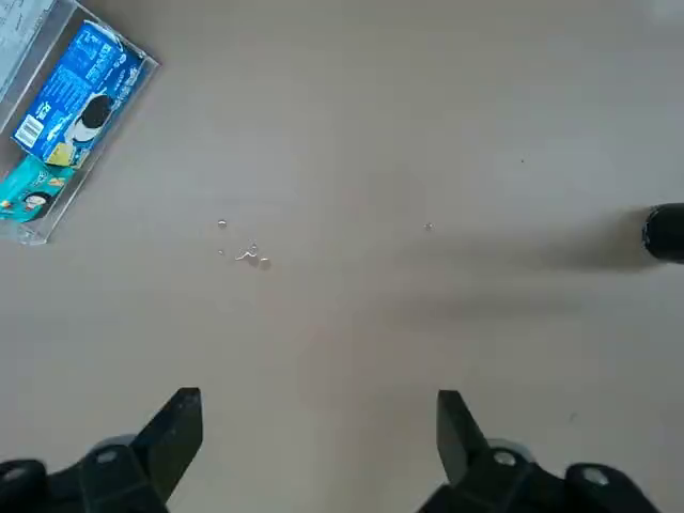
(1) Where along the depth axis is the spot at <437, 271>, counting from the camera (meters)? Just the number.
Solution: 0.606
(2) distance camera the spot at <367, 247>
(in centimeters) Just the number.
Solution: 60.2
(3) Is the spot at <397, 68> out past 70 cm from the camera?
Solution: No
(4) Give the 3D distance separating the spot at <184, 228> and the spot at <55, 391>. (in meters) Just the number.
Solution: 0.329
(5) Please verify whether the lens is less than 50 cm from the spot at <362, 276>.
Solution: No
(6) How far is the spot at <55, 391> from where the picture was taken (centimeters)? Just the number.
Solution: 63.2
